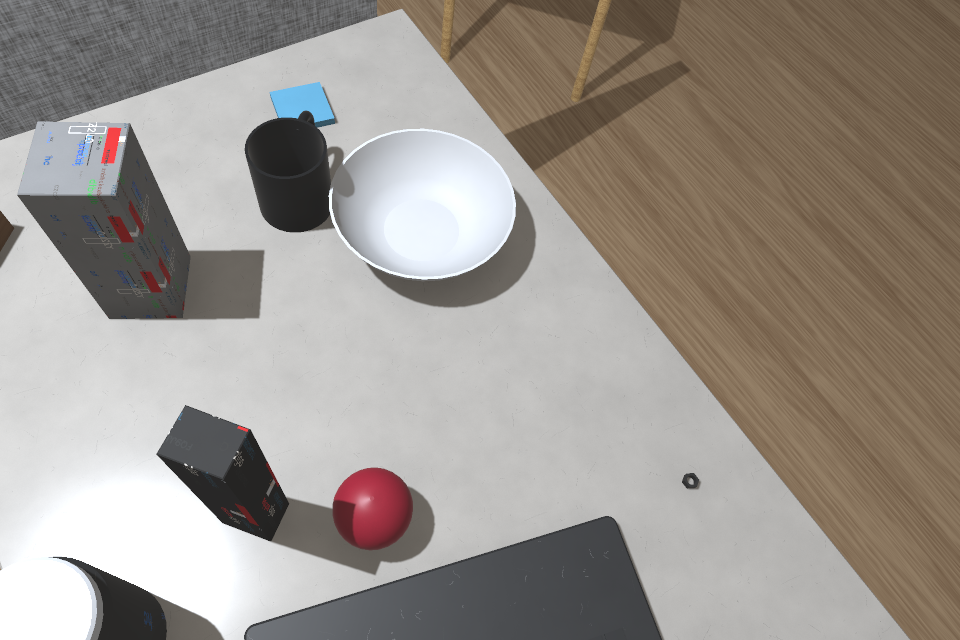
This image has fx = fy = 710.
(1) does the bowl @ (422, 204) sit closer to the lens than the box @ (107, 217) does
Yes or no?
Solution: no
(2) does the ball @ (372, 508) sit closer to the lens than the spot at pixel (417, 138) does
Yes or no?
Solution: yes
(3) does the spot at pixel (767, 448) sit closer to the lens than the spot at pixel (526, 56) does
Yes or no?
Solution: yes
(4) does the spot at pixel (273, 423) sit closer to the lens than the spot at pixel (404, 246) does
Yes or no?
Solution: yes
